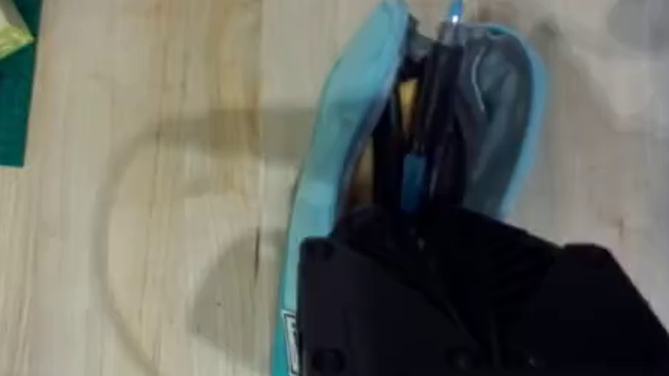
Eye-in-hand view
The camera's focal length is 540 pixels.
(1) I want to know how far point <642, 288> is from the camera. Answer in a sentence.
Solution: The camera is 32.7 centimeters from point <642, 288>.
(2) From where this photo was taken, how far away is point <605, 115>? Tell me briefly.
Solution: 33.0 centimeters.
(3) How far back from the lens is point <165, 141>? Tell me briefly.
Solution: 32.4 centimeters from the camera.
